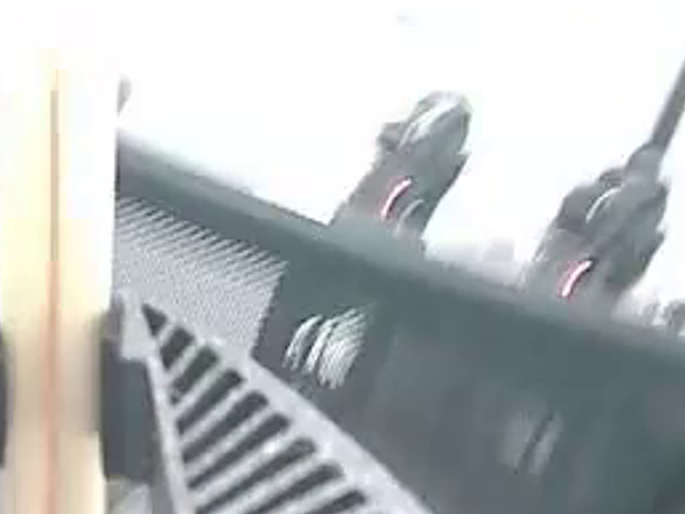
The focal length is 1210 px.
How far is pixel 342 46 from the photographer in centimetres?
241.0

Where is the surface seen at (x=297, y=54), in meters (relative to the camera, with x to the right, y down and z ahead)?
(-0.087, -0.409, 2.453)

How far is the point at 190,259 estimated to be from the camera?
0.512 m

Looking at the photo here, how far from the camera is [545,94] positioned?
2.213 meters

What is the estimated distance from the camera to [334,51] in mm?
2418

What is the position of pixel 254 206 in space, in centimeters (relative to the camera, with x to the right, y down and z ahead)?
(-3.4, -2.0, 48.5)

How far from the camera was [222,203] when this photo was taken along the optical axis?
487 millimetres

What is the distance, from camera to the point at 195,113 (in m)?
2.527

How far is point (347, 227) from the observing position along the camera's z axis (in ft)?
1.604

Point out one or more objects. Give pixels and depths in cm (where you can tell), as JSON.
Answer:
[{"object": "held chopsticks", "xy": [46, 161]}, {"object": "basket", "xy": [489, 398], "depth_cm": 56.1}]

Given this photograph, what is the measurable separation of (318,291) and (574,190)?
2.477 ft

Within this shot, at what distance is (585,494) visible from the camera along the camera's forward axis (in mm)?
618
